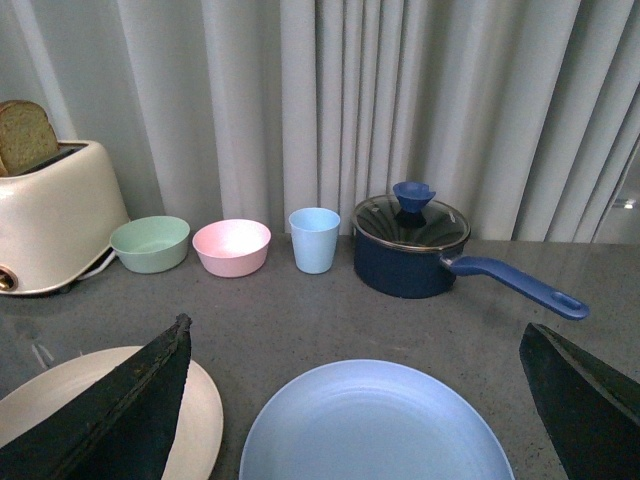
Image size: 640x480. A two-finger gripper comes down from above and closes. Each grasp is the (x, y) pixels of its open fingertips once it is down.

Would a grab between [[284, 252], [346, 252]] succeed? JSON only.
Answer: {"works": false, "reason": "slips"}

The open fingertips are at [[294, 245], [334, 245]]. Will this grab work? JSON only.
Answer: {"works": false, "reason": "too_narrow"}

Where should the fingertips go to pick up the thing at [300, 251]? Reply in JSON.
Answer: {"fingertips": [[285, 246], [344, 244]]}

